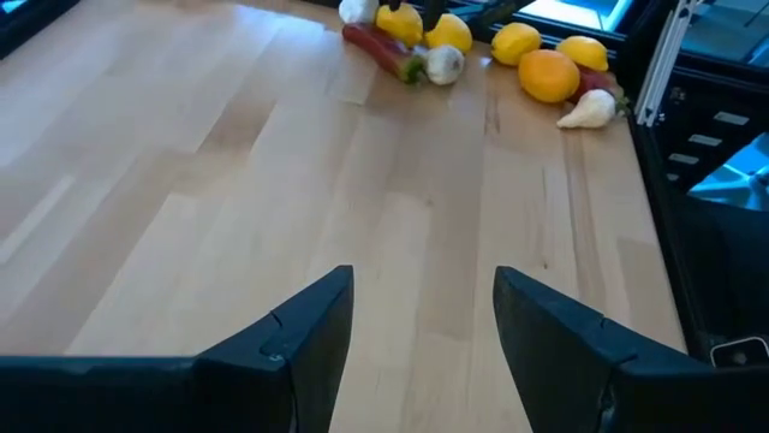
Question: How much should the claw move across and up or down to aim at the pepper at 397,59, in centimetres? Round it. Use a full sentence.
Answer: Along its own axes, the gripper should go toward the pepper at 397,59 by 0 cm to the left and 8 cm up.

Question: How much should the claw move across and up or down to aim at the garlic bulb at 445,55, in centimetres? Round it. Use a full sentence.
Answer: Along its own axes, the gripper should go toward the garlic bulb at 445,55 by 5 cm to the right and 8 cm up.

